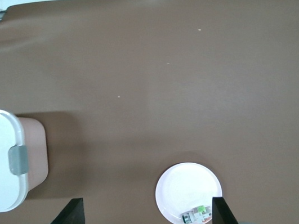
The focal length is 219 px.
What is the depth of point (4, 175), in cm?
48.9
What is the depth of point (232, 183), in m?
0.613
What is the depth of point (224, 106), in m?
0.608
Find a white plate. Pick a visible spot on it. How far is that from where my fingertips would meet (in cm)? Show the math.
Where the fingertips would meet: pixel (147, 201), depth ≈ 16.4 cm
White plate: pixel (179, 190), depth ≈ 61.6 cm
Forward = object depth - fingertip depth = 61.6 - 16.4 = 45.2 cm
Right of the fingertips ≈ 6.0 cm
Down from the fingertips ≈ 13.3 cm
Straight-line distance = sqrt(forward^2 + right^2 + down^2) = sqrt(45.2^2 + 6.0^2 + 13.3^2) = 47.5 cm
